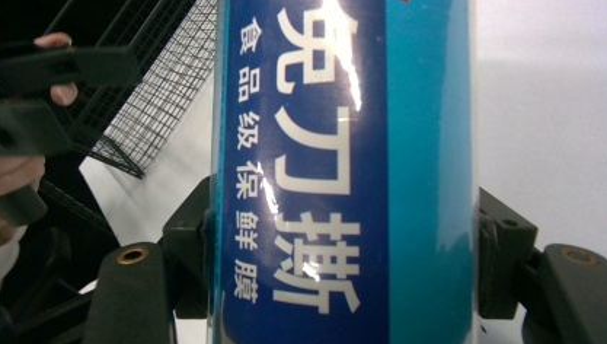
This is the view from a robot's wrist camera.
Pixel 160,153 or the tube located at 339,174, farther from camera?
pixel 160,153
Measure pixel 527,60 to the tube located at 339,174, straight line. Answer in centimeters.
16.9
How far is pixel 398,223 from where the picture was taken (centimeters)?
4.7
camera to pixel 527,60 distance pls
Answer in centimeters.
16.2
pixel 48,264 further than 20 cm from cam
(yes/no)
Yes
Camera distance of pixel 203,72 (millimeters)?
351
